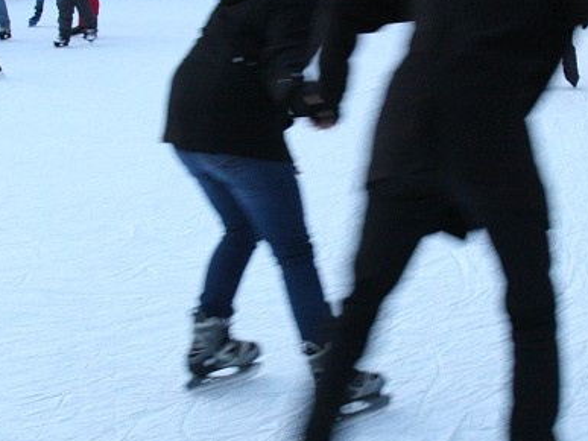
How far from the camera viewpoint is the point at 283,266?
328cm

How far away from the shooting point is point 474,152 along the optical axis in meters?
2.28

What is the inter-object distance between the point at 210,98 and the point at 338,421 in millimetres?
1009

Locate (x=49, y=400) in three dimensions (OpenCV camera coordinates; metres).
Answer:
(-0.69, 0.51, 3.54)

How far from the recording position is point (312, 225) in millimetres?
5497

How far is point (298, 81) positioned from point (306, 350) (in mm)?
876

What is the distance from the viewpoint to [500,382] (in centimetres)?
354

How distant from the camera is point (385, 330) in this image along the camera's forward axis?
159 inches

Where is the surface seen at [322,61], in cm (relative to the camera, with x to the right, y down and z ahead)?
(6, -34, 261)

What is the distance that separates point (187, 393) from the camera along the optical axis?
141 inches

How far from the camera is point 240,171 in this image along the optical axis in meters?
3.16

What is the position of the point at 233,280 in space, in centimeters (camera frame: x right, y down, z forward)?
(-17, 17, 354)

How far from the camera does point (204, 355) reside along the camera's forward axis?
11.8ft

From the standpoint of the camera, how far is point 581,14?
7.28 feet

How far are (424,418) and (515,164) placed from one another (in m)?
1.19
